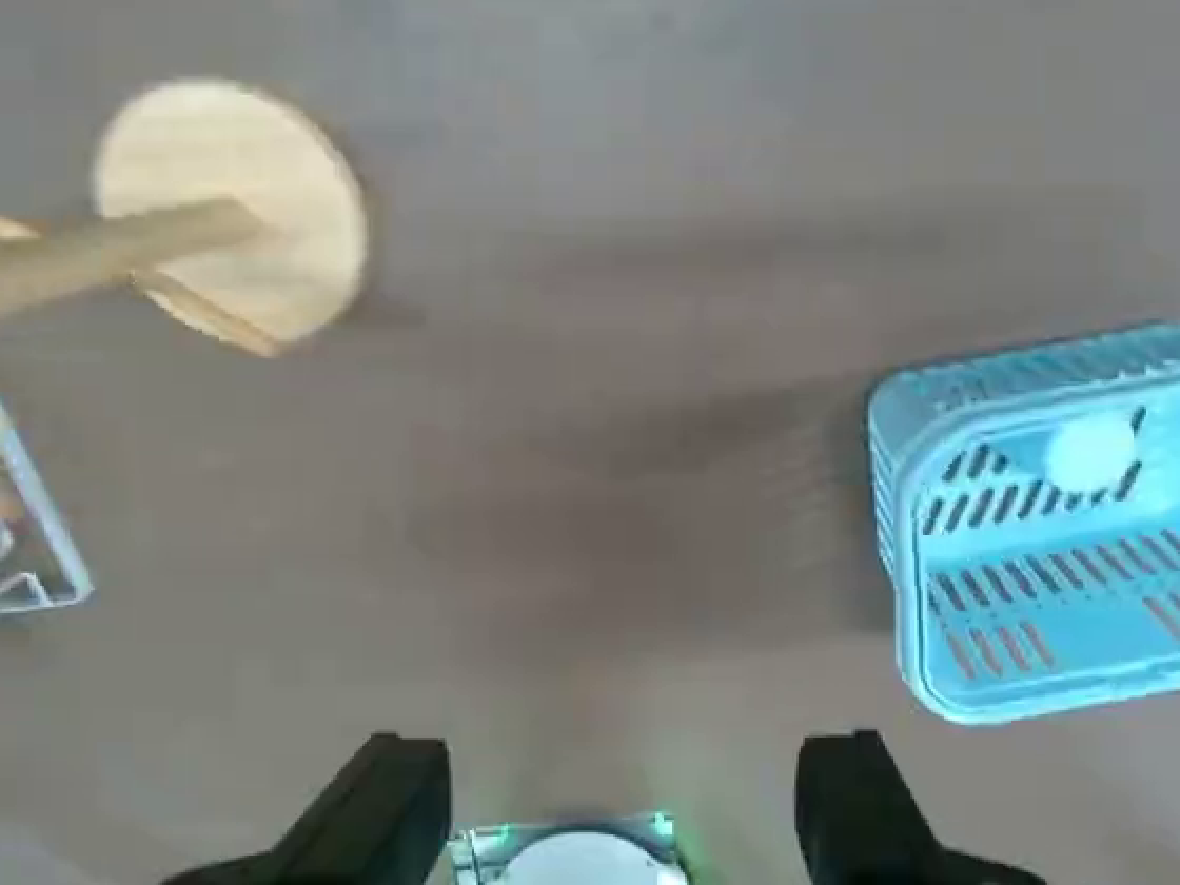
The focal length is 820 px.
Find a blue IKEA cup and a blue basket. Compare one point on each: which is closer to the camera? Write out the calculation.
Blue IKEA cup: at (1090, 449), depth ≈ 48.4 cm
Blue basket: at (1094, 540), depth ≈ 60.0 cm
Depths: 48.4 < 60.0
Answer: blue IKEA cup
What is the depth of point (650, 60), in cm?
46.0
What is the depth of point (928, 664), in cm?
46.9
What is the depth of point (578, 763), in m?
0.68
